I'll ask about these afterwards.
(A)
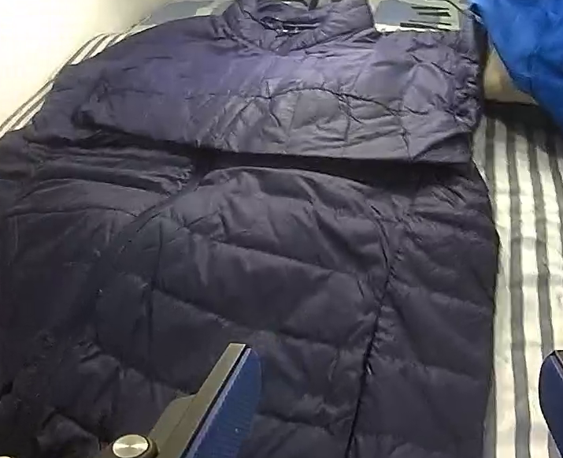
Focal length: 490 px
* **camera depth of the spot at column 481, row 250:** 317 millimeters.
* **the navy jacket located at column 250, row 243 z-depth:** 345 millimeters.
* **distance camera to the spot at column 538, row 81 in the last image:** 380 millimeters.
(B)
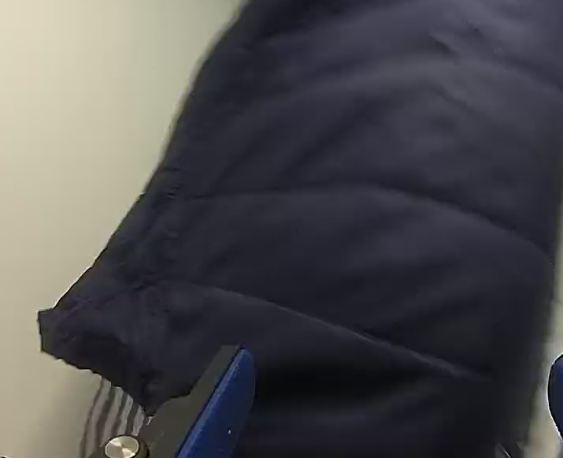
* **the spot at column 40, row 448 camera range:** 414 millimeters.
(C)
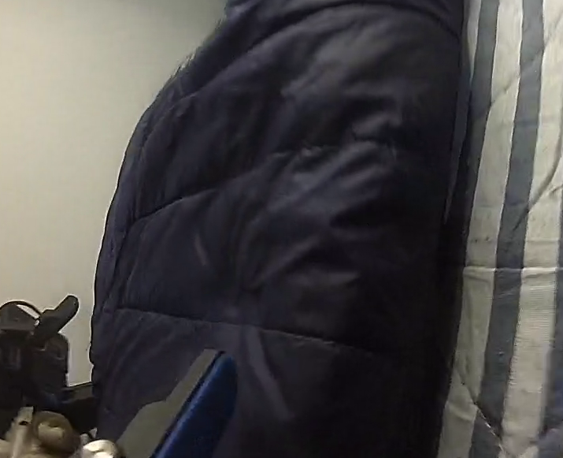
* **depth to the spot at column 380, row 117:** 167 millimeters.
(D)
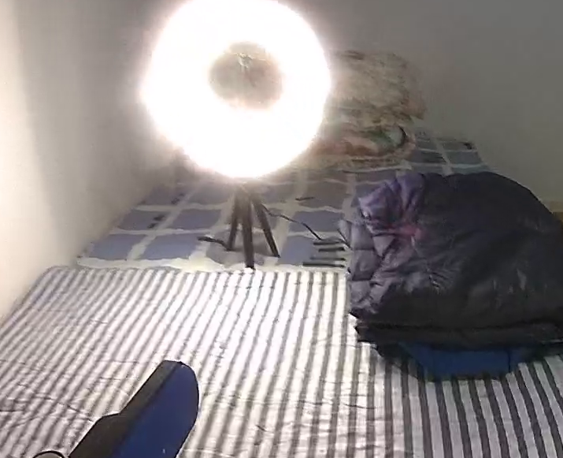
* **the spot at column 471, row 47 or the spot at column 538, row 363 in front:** The spot at column 538, row 363.
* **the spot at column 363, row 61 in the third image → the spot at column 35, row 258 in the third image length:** 541 millimeters.
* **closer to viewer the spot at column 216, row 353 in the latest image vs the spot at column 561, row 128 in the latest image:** The spot at column 216, row 353 in the latest image.
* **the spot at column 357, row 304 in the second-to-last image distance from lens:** 152 millimeters.
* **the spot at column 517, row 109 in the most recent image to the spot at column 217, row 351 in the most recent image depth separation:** 926 millimeters.
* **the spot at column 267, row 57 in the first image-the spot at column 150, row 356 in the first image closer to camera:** The spot at column 150, row 356 in the first image.
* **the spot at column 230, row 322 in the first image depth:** 310 millimeters.
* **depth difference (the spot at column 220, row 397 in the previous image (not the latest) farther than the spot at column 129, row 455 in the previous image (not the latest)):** 36 millimeters.
